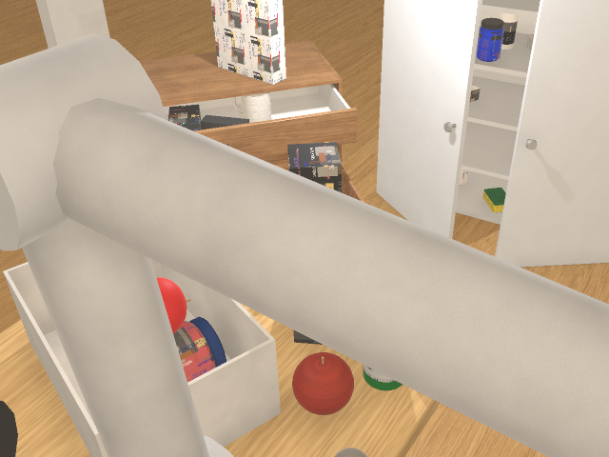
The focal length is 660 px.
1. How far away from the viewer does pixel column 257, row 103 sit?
1726 mm.
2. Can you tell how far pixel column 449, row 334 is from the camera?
274 mm.
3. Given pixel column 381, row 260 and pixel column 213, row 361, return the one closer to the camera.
Pixel column 381, row 260.
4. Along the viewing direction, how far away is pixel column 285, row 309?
306 mm.
